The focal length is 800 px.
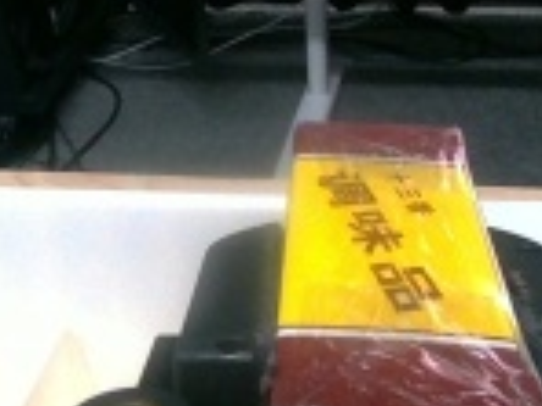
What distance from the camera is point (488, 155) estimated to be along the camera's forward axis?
1572 millimetres

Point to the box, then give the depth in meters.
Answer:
[411, 371], 0.066 meters

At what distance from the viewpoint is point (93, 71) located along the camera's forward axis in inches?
76.55

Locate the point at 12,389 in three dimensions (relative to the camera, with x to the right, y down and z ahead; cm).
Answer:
(-5.9, 4.3, 18.2)

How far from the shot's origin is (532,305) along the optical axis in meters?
0.081

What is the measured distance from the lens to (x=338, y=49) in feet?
6.520

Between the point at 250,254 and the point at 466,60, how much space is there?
1904 mm

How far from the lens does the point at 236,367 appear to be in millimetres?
70

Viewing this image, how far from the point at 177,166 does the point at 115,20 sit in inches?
28.70

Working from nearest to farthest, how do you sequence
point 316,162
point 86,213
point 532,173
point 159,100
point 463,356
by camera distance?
point 463,356
point 316,162
point 86,213
point 532,173
point 159,100

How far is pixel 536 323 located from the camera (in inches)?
3.05

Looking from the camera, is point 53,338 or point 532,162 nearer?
point 53,338

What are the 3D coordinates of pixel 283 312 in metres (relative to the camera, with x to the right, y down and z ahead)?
(0.001, 0.010, 0.071)

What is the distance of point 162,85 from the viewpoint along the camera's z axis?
1.870m

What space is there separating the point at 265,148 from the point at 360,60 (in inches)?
18.15

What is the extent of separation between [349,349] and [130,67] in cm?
194.2

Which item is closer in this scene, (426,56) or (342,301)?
(342,301)

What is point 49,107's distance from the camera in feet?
5.561
